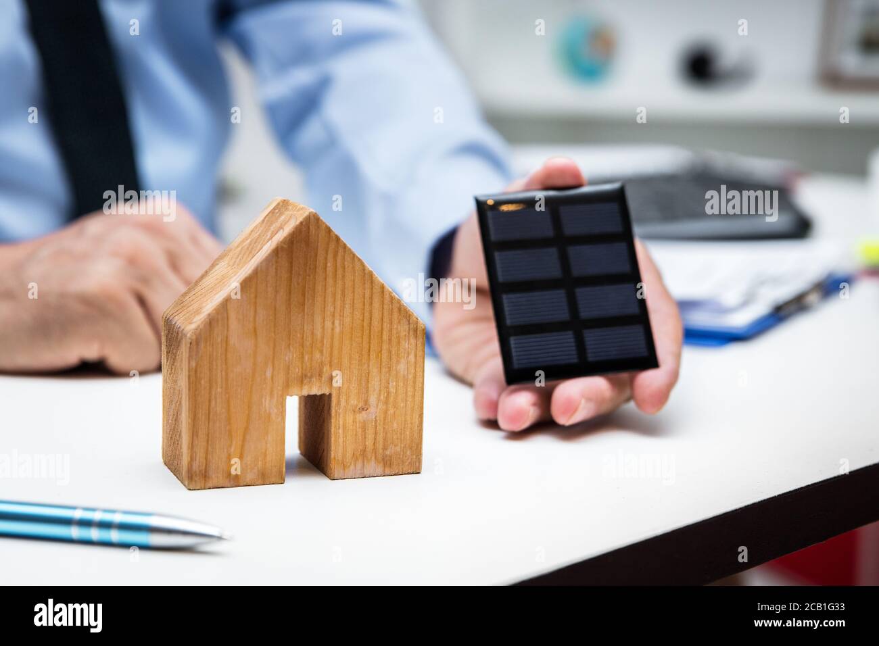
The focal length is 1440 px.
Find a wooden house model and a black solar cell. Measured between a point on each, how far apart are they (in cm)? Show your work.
Wooden house model: pixel (286, 353), depth ≈ 53.9 cm
Black solar cell: pixel (564, 282), depth ≈ 62.0 cm
Difference across the image ≈ 11.5 cm
Depth difference = 62.0 - 53.9 = 8.1 cm
Total distance = sqrt(difference across the image^2 + depth difference^2) = sqrt(11.5^2 + 8.1^2) = 14.1 cm
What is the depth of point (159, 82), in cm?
86.3
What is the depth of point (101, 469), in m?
0.553
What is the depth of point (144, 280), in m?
0.671
